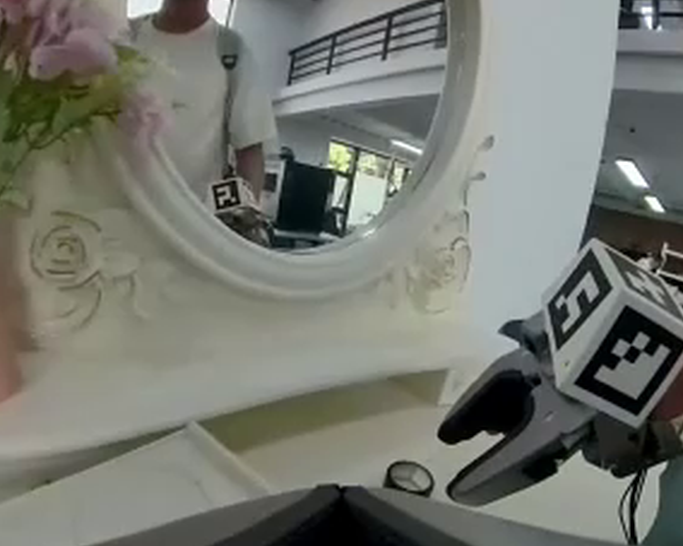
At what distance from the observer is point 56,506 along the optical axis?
152mm

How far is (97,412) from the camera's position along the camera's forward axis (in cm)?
22.5

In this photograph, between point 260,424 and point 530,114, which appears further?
point 530,114

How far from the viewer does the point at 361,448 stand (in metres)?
0.383

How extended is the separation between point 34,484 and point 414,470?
33.9 cm

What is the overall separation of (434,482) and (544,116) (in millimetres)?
718

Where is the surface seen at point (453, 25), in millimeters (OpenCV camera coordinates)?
(174, -394, 511)

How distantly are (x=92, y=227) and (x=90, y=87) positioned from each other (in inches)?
5.60

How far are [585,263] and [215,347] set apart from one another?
34.7 cm

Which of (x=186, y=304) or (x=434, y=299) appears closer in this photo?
(x=186, y=304)

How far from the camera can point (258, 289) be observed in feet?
1.279

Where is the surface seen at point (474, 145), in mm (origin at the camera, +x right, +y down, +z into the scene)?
(207, -202, 543)

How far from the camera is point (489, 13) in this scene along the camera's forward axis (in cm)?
48.4

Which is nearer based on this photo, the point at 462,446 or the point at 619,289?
the point at 619,289

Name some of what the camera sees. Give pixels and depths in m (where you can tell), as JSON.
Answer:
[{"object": "oval mirror", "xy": [280, 49]}, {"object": "compact", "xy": [407, 482], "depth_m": 0.315}]

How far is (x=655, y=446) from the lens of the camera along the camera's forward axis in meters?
0.186

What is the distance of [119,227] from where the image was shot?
296 mm

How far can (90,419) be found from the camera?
0.705ft
